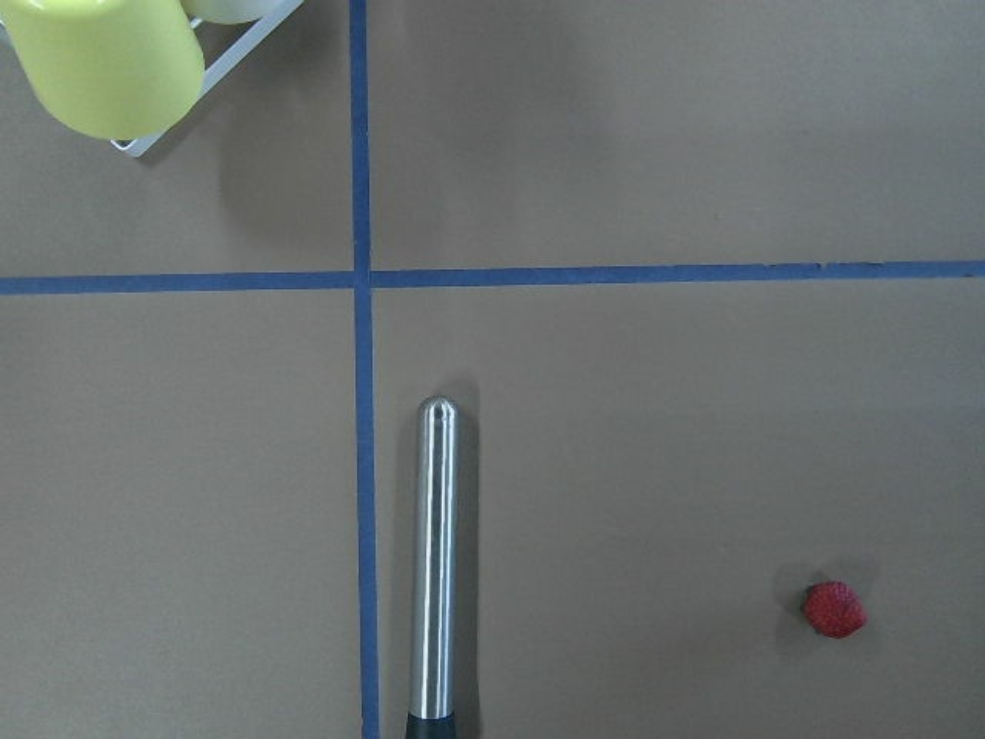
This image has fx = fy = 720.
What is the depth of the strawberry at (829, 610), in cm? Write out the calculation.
Actual span ≈ 3.0 cm
Endpoints: (808, 621), (857, 597)
Span in the image = √((857 - 808)² + (621 - 597)²) = 55 px
Distance = focal length × actual span / span in the image = 720 × 3.0 / 55 = 39.3 cm
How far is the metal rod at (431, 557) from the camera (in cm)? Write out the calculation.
Actual span ≈ 2.1 cm
Endpoints: (416, 557), (454, 558)
Span in the image = √((454 - 416)² + (558 - 557)²) = 38 px
Distance = focal length × actual span / span in the image = 720 × 2.1 / 38 = 39.8 cm
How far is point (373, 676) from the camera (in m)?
0.407
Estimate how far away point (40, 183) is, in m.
0.405
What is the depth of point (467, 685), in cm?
40.8
